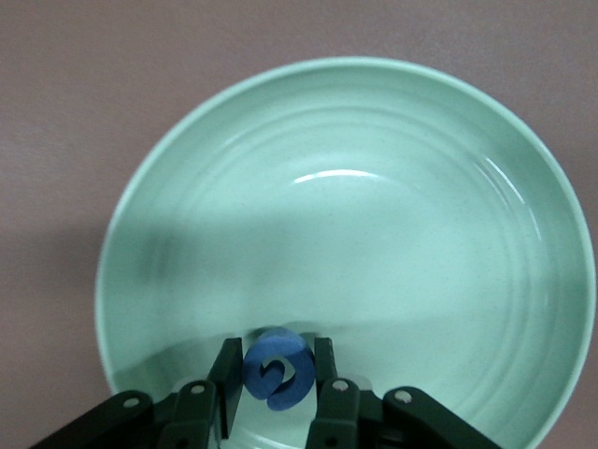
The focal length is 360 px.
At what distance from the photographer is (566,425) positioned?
0.180m

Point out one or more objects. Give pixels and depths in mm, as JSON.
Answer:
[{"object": "mint plate", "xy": [392, 243], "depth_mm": 160}]

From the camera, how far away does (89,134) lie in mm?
155

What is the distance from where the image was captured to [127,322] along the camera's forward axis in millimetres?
145

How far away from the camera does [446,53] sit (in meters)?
0.155

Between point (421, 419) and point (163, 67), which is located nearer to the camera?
point (421, 419)

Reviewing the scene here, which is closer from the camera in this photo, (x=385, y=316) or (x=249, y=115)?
(x=249, y=115)

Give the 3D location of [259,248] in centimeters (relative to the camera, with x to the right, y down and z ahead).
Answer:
(-1.8, 1.0, 16.0)

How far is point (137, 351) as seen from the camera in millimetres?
149

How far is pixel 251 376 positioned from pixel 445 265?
0.317 ft

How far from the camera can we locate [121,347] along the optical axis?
0.471 feet

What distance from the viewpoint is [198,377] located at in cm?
16.3

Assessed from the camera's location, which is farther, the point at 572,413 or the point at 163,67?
the point at 572,413

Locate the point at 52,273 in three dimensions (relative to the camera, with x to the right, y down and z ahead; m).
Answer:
(-0.113, 0.022, 0.162)

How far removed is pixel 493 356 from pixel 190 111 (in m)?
0.175

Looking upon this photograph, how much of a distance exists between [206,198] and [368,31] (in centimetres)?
9.9

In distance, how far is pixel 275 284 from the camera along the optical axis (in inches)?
6.38

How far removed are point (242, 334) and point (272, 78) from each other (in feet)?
0.359
